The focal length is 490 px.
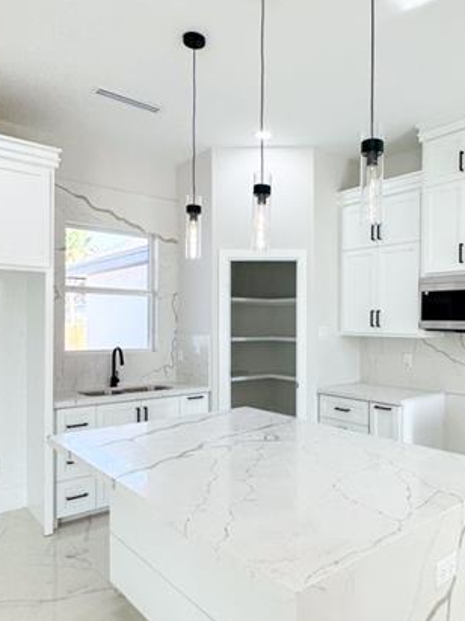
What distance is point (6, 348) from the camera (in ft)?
12.8

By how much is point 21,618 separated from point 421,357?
3.15m

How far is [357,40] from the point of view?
2561 mm

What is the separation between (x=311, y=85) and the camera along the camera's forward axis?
3.09 metres

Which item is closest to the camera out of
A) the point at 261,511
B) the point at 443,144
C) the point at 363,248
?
the point at 261,511

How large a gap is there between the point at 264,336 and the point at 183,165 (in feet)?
5.72

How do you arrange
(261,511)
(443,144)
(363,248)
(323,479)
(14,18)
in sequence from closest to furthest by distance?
(261,511) → (323,479) → (14,18) → (443,144) → (363,248)

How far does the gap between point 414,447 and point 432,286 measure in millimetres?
1825

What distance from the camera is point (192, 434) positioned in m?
2.31

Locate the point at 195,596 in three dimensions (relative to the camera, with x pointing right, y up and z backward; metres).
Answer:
(-0.12, -1.03, -1.76)

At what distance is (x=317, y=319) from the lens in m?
4.17

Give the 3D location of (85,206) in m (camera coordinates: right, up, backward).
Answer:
(-1.18, 0.85, -4.28)

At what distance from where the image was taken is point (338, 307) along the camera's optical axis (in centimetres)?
430

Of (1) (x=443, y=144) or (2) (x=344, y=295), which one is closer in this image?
(1) (x=443, y=144)

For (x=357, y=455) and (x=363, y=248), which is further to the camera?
(x=363, y=248)

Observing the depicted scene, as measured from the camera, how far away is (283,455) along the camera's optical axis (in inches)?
76.5

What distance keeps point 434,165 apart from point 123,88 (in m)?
2.18

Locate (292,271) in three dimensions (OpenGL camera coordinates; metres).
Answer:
(0.57, 0.35, -4.44)

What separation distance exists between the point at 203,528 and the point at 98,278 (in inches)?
132

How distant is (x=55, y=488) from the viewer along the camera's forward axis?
11.4 feet

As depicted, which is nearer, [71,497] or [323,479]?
[323,479]

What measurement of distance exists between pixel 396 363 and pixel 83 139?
10.4ft

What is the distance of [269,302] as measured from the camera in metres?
4.45
